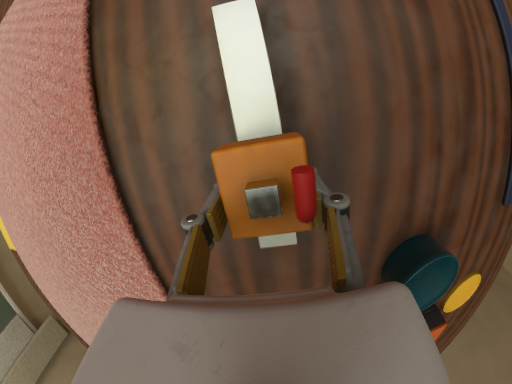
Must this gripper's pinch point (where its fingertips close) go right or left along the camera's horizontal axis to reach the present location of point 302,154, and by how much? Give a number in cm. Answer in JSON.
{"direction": "right", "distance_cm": 2.0}

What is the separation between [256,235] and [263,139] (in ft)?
0.219

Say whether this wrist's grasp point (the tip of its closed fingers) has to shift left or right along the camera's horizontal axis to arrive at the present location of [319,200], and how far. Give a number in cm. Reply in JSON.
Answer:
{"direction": "right", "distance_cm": 3.1}

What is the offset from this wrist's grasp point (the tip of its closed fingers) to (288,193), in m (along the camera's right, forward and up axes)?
(0.012, -0.039, 0.002)

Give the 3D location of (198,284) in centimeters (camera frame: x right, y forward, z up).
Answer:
(-3.0, 9.8, -4.8)

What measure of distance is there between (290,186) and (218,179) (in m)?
0.046

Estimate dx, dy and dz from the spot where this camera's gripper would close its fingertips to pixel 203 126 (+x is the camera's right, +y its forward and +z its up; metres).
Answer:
(-0.056, 0.006, 0.062)

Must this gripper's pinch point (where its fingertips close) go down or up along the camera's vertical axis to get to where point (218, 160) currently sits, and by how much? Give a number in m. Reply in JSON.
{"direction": "up", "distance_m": 0.022}

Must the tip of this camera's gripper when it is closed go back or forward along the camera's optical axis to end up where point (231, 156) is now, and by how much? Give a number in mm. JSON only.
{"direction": "back", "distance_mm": 45}

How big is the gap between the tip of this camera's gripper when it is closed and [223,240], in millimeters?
83

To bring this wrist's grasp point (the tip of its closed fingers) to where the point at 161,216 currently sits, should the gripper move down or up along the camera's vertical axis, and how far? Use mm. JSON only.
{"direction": "down", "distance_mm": 25}

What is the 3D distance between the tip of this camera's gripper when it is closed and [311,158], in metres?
0.053

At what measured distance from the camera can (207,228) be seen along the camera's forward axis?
0.449 ft

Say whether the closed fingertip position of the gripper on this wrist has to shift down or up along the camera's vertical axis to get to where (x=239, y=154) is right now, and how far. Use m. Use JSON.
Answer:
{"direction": "up", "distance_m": 0.026}

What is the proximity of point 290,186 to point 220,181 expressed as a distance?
0.045 meters

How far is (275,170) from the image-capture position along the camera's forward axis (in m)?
0.128

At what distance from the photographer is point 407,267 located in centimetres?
17.3

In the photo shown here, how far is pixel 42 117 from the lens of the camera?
0.170 m

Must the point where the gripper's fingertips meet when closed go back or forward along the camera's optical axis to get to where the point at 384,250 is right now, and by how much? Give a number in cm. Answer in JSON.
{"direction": "forward", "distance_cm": 3.8}

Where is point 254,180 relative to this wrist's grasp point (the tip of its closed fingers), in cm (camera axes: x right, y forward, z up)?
(-0.9, -4.0, 1.0)
